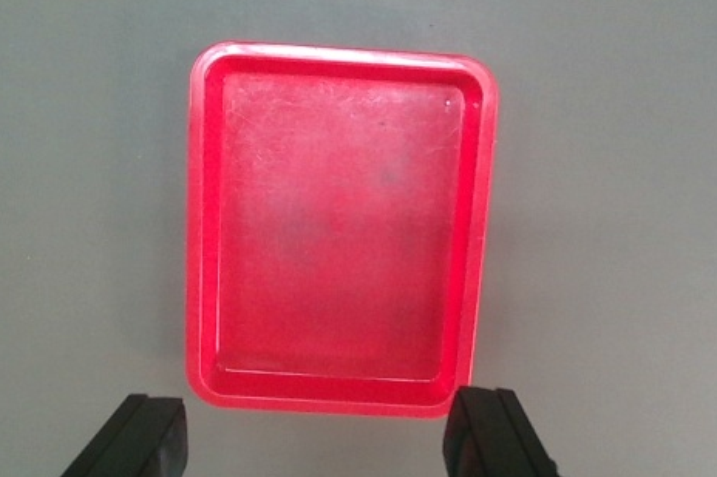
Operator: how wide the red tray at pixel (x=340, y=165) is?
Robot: 26.3 cm.
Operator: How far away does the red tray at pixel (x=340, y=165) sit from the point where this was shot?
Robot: 55.2 cm.
